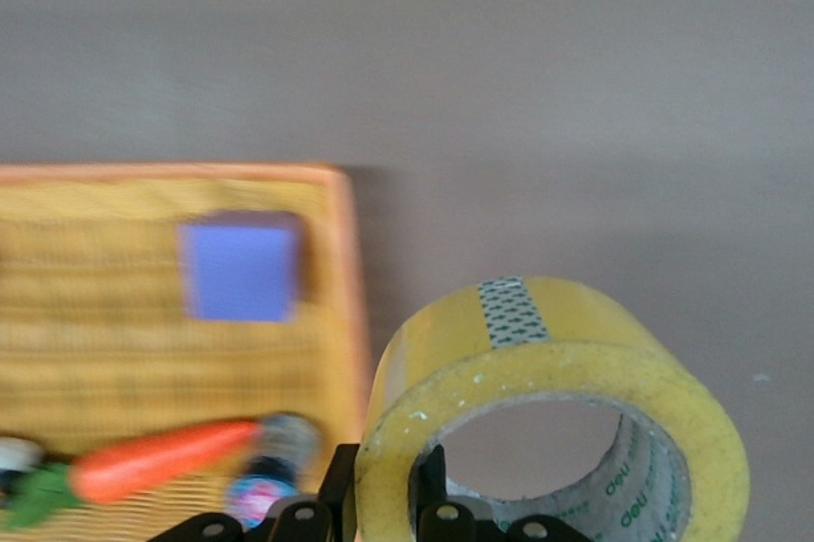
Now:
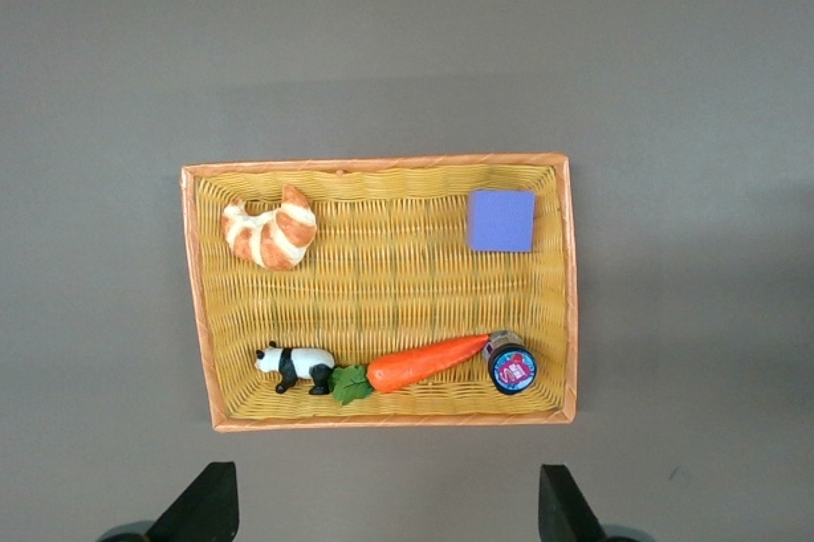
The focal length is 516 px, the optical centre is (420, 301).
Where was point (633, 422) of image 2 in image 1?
hidden
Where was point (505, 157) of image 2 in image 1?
[229, 166]
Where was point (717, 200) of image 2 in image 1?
[602, 221]
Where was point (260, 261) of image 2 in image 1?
out of view
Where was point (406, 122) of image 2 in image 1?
[101, 91]
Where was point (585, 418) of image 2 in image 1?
hidden
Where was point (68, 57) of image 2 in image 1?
out of view
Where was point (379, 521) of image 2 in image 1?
out of view
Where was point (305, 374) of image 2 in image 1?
out of view
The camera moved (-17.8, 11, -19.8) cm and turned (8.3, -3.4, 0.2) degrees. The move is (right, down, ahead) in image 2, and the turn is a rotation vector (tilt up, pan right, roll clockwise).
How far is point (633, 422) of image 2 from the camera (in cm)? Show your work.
Same point in image 1: hidden, so can't triangulate
Estimated depth ~ 61.8 cm
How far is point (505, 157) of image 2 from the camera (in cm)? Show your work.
Same point in image 1: (229, 166)
Lens distortion: small
Corrected for the turn = (229, 166) rotated by (-8.3, 3.4, -0.2) degrees = (267, 246)
Shift in x = 267 - 505 = -238 px
Pixels from centre = 267 - 420 = -153 px
Depth = (focal length * move right - pixels from centre * move ahead) / shift = (516 * (-17.8) - (-153) * (-19.8)) / (-238) = (-9184.8 - 3029.4) / (-238) = -12214.2 / (-238) = 51.3 cm
